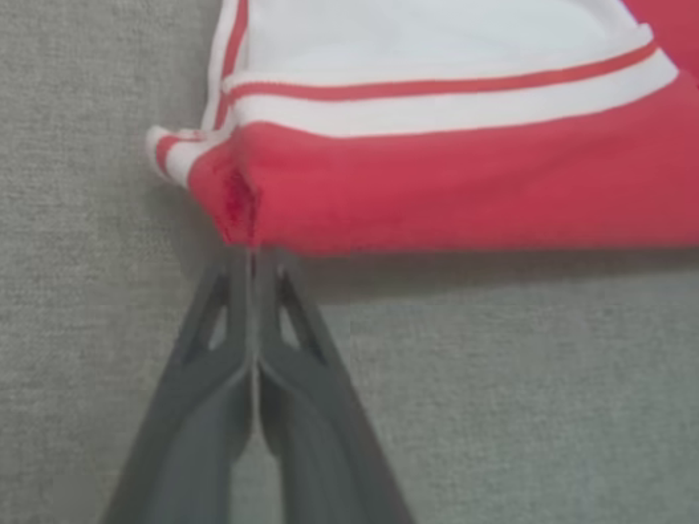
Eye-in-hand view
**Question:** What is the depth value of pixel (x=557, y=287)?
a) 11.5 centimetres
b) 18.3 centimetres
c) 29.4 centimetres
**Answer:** b

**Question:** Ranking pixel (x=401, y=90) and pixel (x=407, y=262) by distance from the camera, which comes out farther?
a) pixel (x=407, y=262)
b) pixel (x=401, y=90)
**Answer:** a

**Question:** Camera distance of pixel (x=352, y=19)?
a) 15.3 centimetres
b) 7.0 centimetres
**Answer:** a

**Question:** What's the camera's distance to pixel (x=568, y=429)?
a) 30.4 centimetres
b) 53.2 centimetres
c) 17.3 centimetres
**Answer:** c

